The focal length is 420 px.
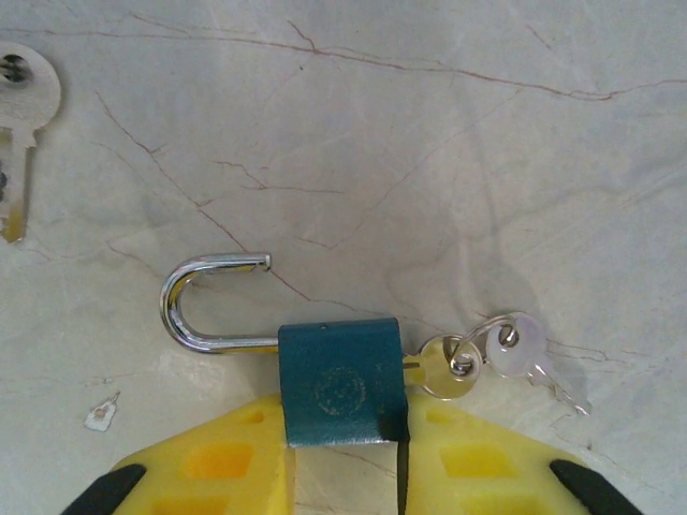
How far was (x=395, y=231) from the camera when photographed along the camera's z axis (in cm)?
8.9

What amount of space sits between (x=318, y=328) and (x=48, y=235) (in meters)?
0.06

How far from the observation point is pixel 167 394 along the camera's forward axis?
0.09 m

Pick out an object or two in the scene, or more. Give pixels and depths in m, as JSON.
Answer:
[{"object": "marbled table", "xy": [429, 161], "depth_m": 0.087}, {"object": "key", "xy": [442, 370], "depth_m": 0.090}, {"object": "blue padlock", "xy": [341, 378], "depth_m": 0.080}]

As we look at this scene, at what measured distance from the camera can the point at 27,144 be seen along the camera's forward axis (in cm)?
8.6

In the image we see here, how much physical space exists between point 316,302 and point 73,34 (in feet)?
0.24

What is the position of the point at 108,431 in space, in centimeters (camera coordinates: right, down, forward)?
(-5.3, 4.0, 9.6)

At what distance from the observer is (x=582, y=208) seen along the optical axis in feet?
0.29

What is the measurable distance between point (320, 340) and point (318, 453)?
3.3 cm

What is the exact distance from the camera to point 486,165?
0.09 meters

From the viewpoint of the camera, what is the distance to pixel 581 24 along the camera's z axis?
0.271 feet

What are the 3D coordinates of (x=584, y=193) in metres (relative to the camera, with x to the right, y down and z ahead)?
(0.051, -0.014, 0.087)

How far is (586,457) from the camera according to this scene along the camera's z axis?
9.5 centimetres

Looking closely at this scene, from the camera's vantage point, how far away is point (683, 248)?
0.09 m
